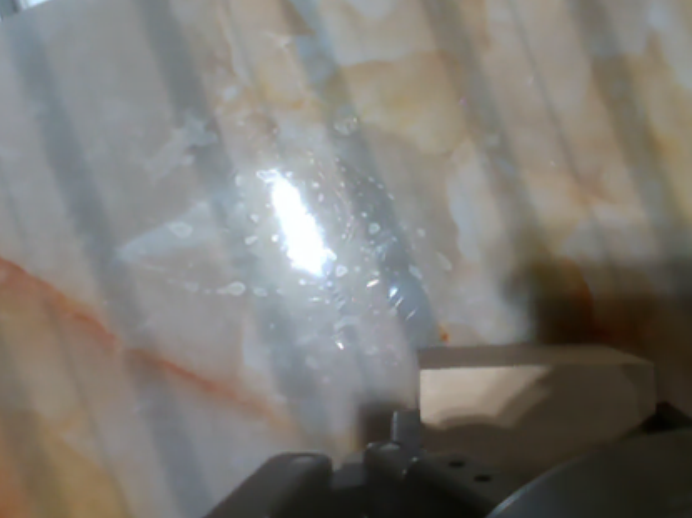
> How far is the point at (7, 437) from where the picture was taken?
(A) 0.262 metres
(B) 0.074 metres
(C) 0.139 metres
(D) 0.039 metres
(A) 0.262 metres
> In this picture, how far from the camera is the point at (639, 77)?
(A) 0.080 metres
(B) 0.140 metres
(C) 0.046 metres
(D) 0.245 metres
(D) 0.245 metres
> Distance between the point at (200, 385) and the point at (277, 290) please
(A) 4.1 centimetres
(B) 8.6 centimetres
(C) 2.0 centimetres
(A) 4.1 centimetres
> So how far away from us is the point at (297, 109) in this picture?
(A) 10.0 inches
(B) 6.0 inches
(A) 10.0 inches
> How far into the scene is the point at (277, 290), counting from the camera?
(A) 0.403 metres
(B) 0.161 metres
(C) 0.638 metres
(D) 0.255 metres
(D) 0.255 metres
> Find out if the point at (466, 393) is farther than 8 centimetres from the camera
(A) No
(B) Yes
(B) Yes
